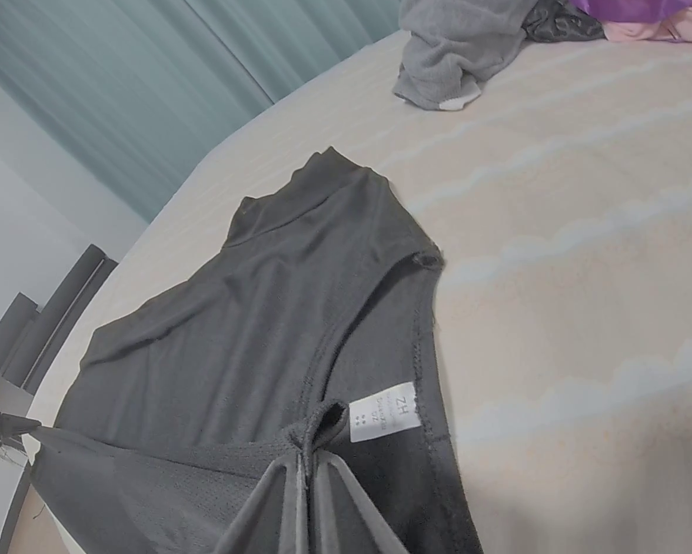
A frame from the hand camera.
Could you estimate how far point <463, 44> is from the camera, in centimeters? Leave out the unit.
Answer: 27.6
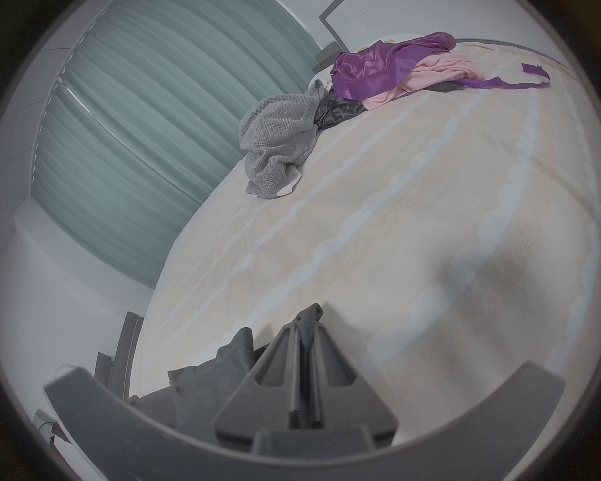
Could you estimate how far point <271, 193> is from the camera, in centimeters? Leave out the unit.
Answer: 23.0
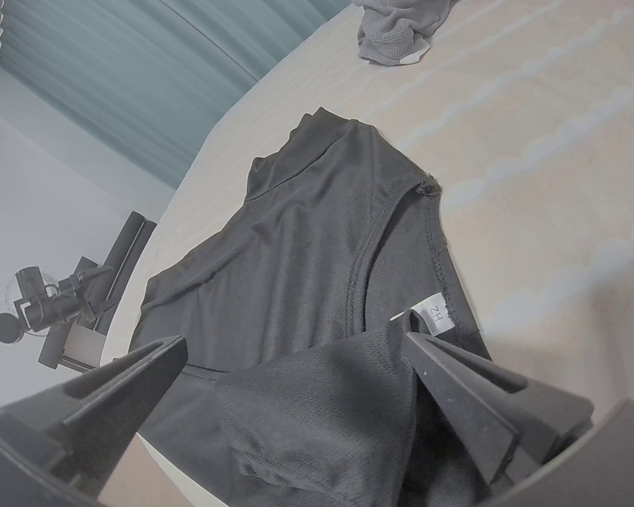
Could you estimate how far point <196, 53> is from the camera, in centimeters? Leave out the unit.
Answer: 109.0
